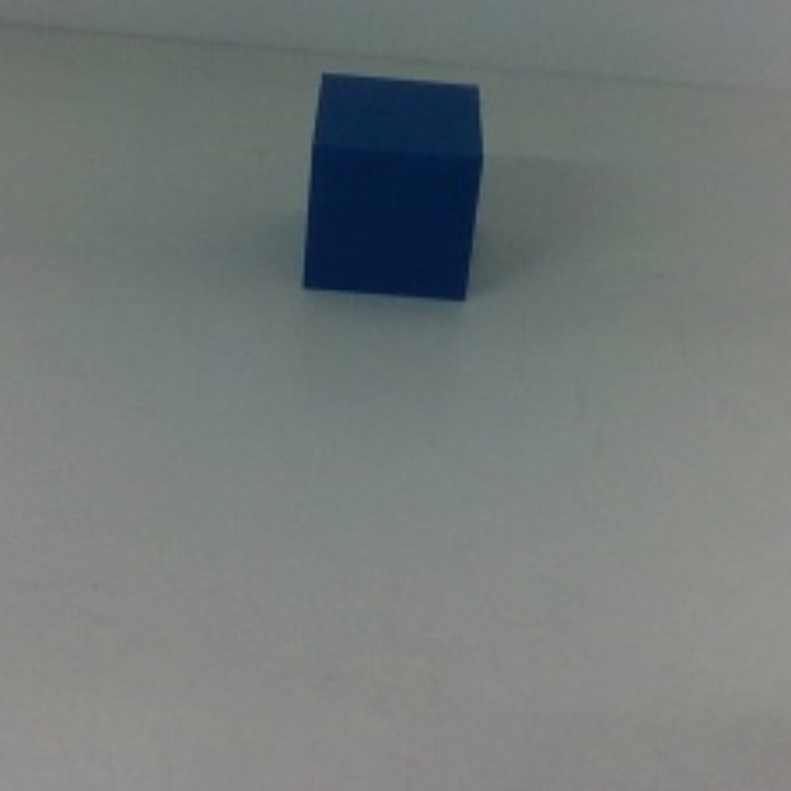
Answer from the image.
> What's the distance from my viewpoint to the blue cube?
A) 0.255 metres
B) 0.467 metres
B
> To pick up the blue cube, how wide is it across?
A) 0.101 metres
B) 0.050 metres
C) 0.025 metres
B
